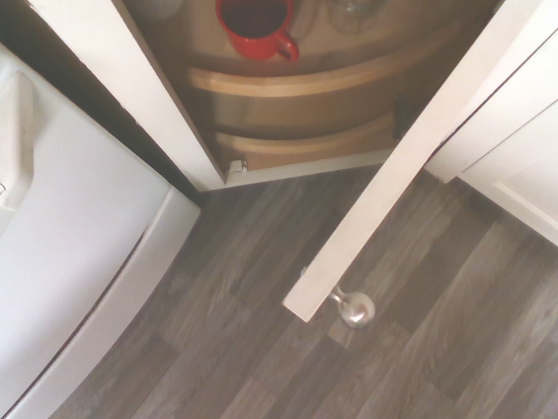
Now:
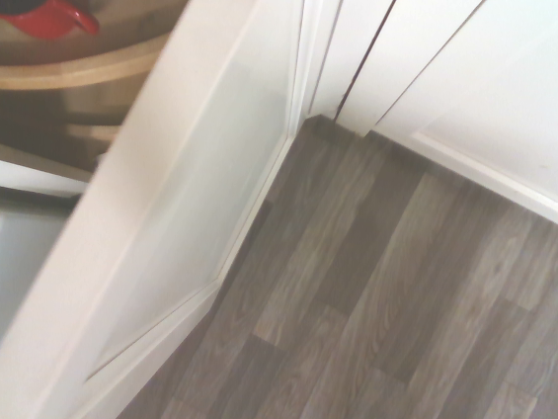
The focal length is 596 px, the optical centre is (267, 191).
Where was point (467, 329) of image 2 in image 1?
[515, 362]
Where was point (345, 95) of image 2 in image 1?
[443, 142]
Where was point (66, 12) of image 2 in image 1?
[281, 42]
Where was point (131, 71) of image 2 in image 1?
[310, 91]
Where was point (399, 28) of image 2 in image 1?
[516, 89]
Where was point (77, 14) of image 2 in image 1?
[289, 44]
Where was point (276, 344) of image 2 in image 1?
[345, 346]
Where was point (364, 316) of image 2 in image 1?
[426, 336]
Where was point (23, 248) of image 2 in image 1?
[173, 220]
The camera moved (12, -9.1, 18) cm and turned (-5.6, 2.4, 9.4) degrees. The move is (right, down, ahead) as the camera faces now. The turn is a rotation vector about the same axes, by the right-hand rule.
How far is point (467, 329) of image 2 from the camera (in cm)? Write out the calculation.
Same point in image 1: (515, 362)
Lens distortion: small
Corrected for the turn = (515, 362) rotated by (5.6, -2.4, -9.4) degrees = (501, 260)
Parallax in y = 260 − 329 = -69 px
Pixels from centre = 260 − 191 = 69 px
Depth = (focal length × move down − pixels from centre × move ahead) ÷ parallax = (596 × (-9.1) − 69 × 18) ÷ (-69) = (-5423.6 − 1242) ÷ (-69) = -6665.6 ÷ (-69) = 96.6 cm
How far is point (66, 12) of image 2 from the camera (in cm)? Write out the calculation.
Same point in image 1: (281, 42)
Lens distortion: small
Corrected for the turn = (281, 42) rotated by (5.6, -2.4, -9.4) degrees = (226, -20)
Parallax in x = 226 − 66 = 160 px
Pixels from centre = 226 − 267 = -41 px
Depth = (focal length × move right − pixels from centre × move ahead) ÷ parallax = (596 × 12 − (-41) × 18) ÷ 160 = (7152 − (-738)) ÷ 160 = 7890 ÷ 160 = 49.3 cm
